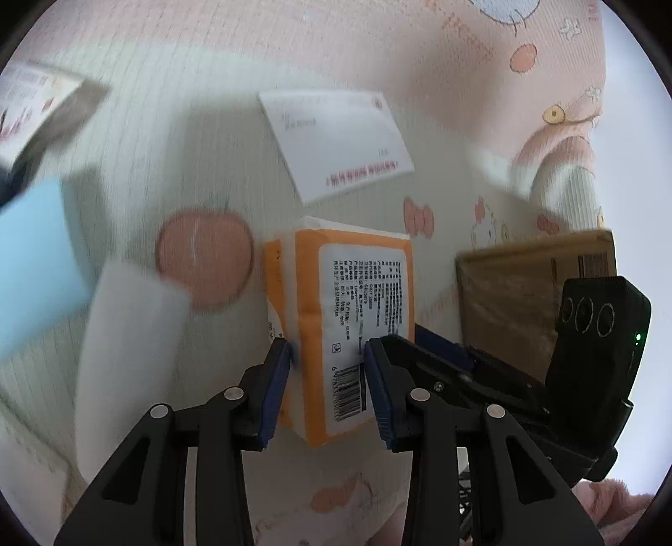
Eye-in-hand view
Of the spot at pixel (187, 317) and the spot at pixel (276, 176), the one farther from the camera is the spot at pixel (276, 176).
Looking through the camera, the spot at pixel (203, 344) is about 136 millimeters away.
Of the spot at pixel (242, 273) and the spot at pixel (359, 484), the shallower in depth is the spot at pixel (242, 273).
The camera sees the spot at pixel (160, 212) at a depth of 124 millimeters.
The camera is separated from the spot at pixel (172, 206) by 128 millimeters.
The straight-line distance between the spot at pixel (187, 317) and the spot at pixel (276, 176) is 111 millimeters.
